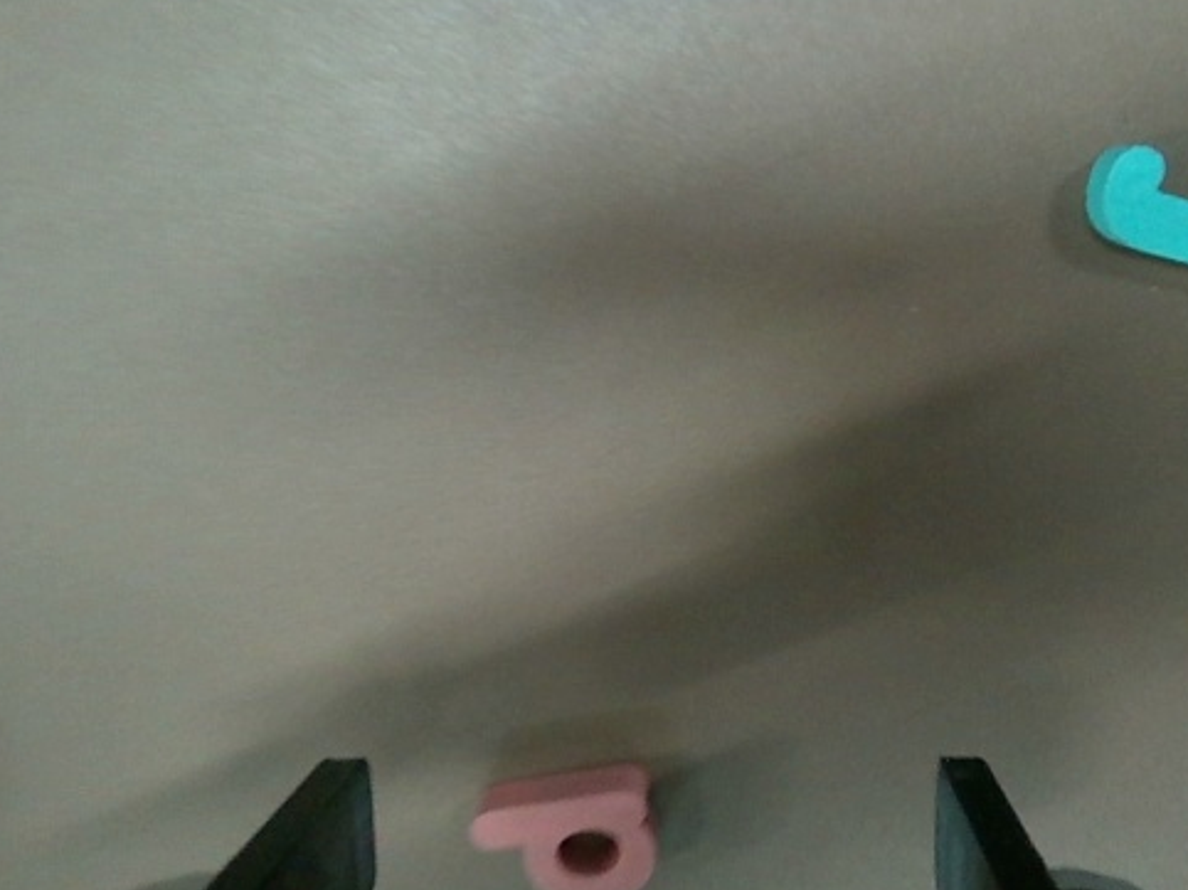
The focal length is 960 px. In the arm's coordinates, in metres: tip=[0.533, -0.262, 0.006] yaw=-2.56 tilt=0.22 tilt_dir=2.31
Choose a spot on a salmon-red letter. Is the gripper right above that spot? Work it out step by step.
Salmon-red letter: at (577, 832)
Going straight down, the gripper lands at: (659, 734)
Gap right in the picture ≈ -0.017 m
Gap up in the picture ≈ -0.020 m
Picture right, in the arm's axes = (cos(yaw), sin(yaw)) = (cos(-2.56), sin(-2.56)) = (-0.836, -0.549)
Picture up, in the arm's axes = (-sin(yaw), cos(yaw)) = (0.549, -0.836)
Move = gap right × picture right + gap up × picture up = -0.017 × (-0.836, -0.549) + (-0.020) × (0.549, -0.836) = (0.003, 0.026) m
Target = tip + move = (0.533, -0.262) + (0.003, 0.026) = (0.536, -0.236) m
Distance to move = √(0.003² + 0.026²) = 0.026 m
Lined up (within 0.02 m)? 0.026 ≥ 0.02, so no
